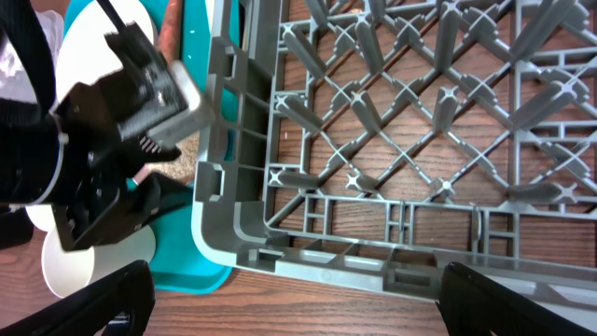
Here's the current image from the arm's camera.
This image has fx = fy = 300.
Along the camera's viewing axis, point (x=222, y=252) is 20.3 cm out.
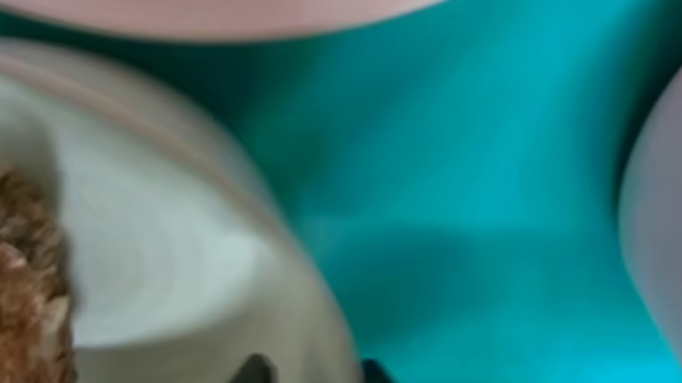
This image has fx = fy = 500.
Along the camera's viewing axis, point (x=10, y=232) is 8.9 cm out.
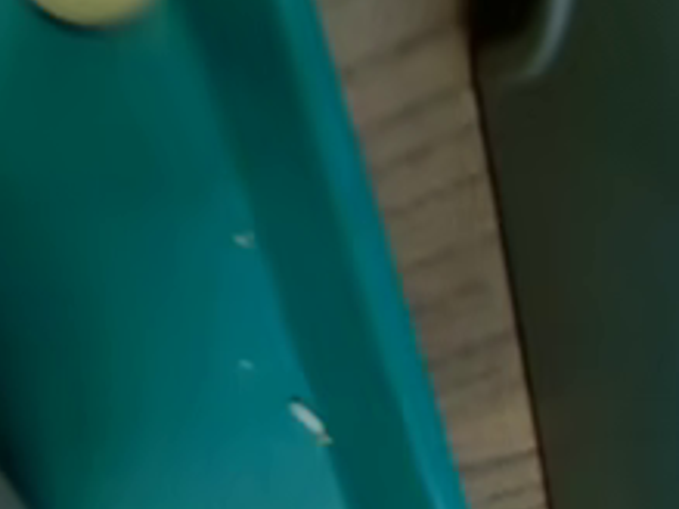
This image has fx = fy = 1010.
Along the camera's viewing axis, point (x=506, y=445) is 16.9 cm out.
